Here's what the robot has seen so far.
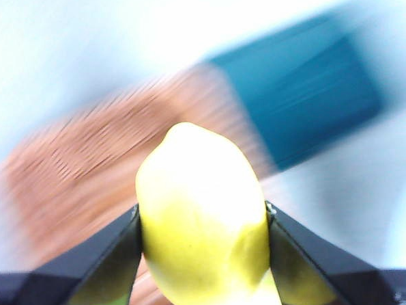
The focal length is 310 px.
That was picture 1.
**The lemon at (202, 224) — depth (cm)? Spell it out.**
Ten centimetres.

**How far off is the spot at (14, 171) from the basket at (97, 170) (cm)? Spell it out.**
Eight centimetres.

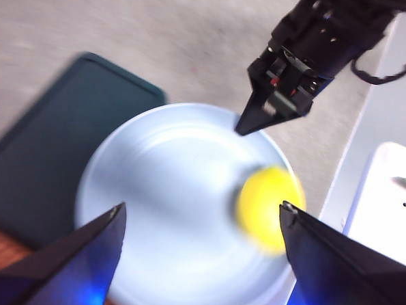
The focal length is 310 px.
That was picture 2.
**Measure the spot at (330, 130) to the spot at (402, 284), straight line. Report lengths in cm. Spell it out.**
Forty-two centimetres.

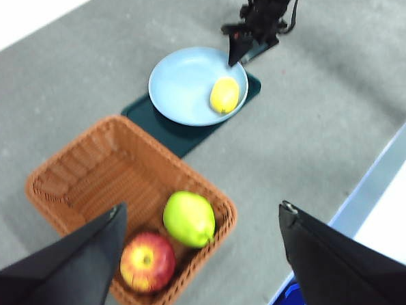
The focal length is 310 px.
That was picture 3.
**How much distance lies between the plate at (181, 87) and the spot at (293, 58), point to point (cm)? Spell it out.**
Twenty-six centimetres.

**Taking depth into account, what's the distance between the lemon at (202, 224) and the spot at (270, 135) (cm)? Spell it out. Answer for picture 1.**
Twenty-seven centimetres.

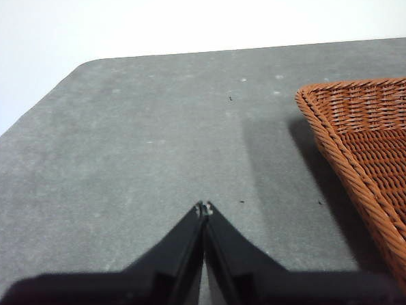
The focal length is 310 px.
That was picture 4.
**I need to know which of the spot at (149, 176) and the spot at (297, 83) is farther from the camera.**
The spot at (297, 83).

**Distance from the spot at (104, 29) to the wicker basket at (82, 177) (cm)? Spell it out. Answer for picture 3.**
Forty-one centimetres.

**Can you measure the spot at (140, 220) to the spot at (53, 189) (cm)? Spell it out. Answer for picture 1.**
Twenty-one centimetres.

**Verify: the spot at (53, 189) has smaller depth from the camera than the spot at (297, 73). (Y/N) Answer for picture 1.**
Y.

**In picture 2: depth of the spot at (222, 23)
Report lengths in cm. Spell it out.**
Fifty-two centimetres.

